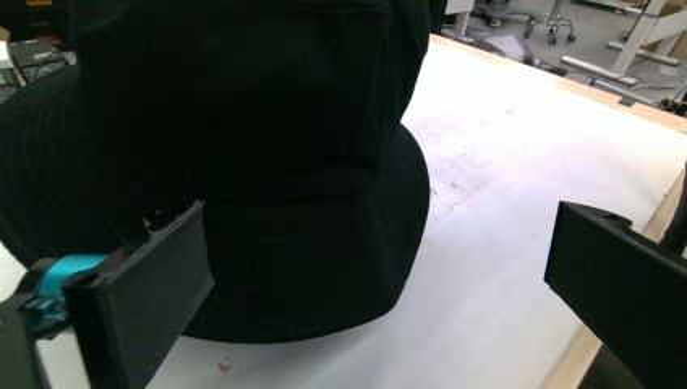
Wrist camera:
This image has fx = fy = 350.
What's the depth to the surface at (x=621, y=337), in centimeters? 7.2 centimeters
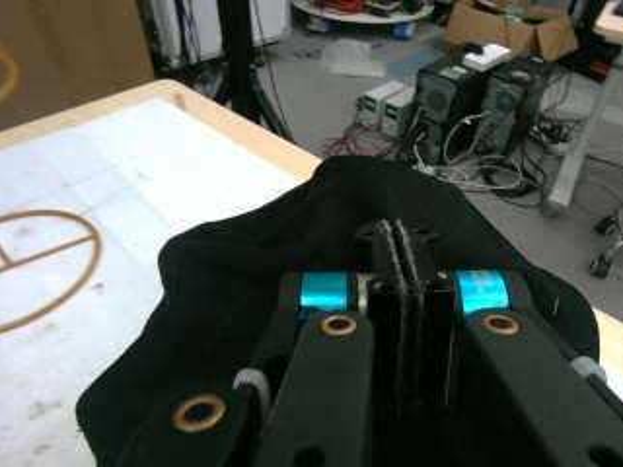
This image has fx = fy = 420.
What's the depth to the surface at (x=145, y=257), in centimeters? 43.6 centimeters
